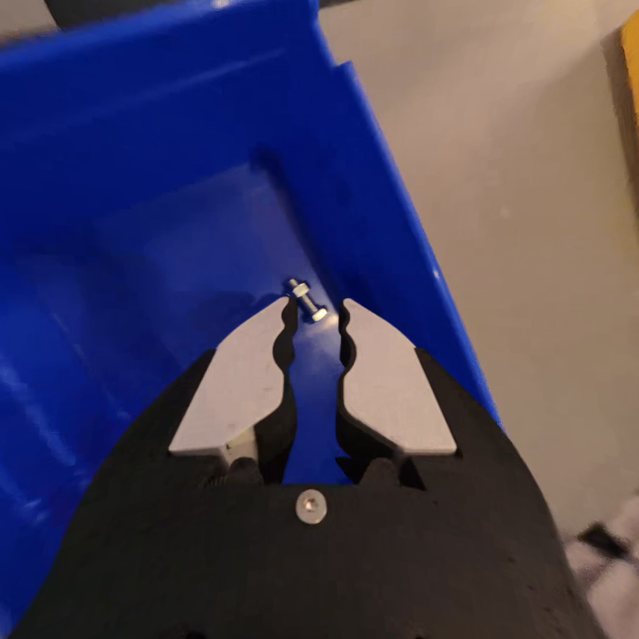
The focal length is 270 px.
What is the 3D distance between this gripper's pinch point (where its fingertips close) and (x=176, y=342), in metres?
0.119

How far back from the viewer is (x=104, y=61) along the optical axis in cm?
9.8

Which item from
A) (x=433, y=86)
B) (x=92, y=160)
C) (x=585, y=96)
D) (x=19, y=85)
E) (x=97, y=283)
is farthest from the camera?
(x=585, y=96)

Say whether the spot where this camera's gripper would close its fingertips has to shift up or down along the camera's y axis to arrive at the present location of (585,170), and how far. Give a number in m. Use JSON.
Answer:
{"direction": "up", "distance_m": 0.145}

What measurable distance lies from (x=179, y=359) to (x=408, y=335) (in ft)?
0.534

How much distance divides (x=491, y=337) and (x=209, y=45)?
29.4 cm

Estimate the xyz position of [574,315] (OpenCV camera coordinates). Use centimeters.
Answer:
(27.3, -0.4, 28.7)

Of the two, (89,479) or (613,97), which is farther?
(613,97)

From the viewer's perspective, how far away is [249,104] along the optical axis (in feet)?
0.490

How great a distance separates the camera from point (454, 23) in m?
0.233

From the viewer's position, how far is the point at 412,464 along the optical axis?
0.061 metres

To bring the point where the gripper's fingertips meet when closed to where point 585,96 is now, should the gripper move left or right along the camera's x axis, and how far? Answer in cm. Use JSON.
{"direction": "right", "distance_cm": 26.9}

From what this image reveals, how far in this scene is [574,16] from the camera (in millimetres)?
261

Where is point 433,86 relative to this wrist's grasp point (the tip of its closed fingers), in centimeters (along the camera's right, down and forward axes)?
(9.9, -19.3, 8.8)

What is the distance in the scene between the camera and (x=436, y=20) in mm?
229

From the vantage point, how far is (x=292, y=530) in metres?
0.047

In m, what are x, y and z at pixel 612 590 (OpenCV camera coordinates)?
(0.306, 0.283, 0.280)

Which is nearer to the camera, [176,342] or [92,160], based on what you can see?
[92,160]

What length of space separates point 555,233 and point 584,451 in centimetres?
24.6

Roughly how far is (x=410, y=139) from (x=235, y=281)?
0.632ft

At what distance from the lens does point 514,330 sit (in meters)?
0.270

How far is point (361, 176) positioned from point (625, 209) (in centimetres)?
35.3

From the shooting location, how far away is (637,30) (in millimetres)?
261

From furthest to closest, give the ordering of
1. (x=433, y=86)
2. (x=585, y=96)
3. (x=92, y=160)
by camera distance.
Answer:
(x=585, y=96), (x=433, y=86), (x=92, y=160)

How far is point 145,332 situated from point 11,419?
7.9 cm

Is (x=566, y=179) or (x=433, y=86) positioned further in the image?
(x=566, y=179)

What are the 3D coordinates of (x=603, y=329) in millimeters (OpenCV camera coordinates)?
(316, 11, 298)
